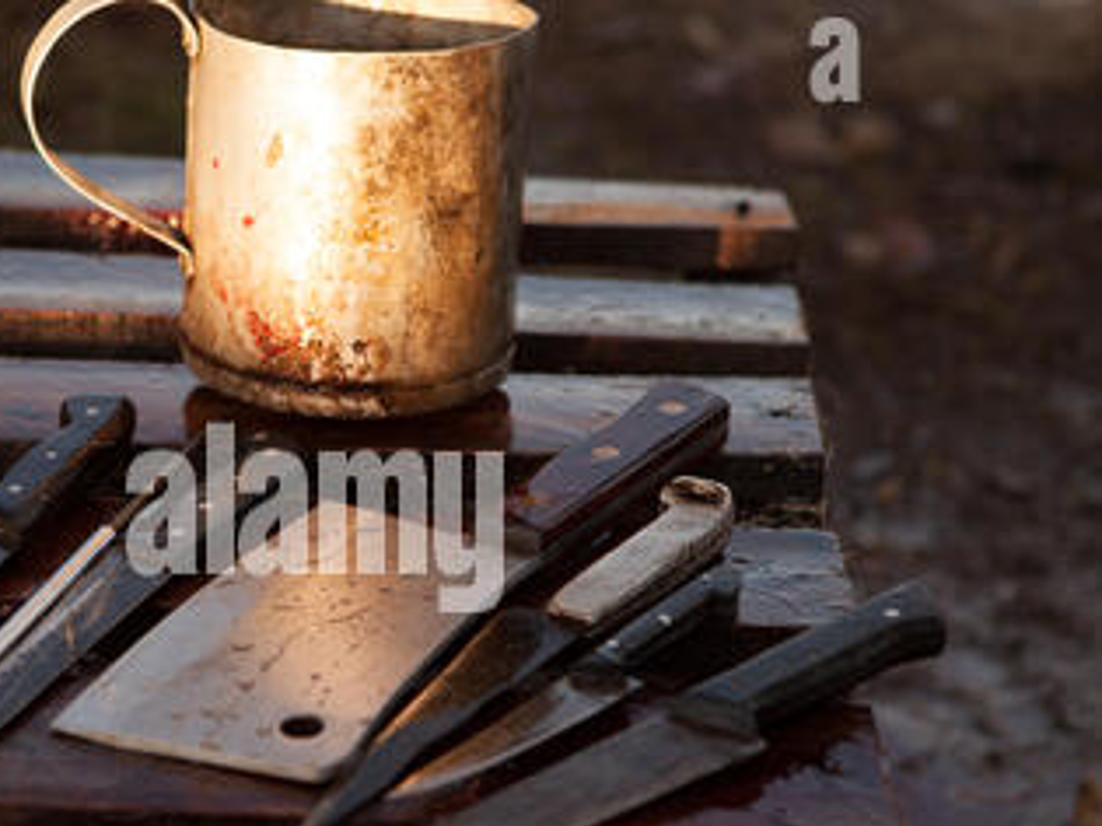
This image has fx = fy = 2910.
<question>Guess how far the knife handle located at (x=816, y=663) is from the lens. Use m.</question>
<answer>1.032 meters.</answer>
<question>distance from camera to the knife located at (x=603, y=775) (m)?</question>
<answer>0.994 meters.</answer>
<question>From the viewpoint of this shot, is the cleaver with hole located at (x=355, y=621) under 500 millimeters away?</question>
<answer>No.</answer>
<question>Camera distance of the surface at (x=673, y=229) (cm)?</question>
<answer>144.0 centimeters.</answer>
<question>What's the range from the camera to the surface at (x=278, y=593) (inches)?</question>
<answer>42.4 inches.</answer>
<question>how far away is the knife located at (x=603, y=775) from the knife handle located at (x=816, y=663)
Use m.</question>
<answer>0.095 meters.</answer>
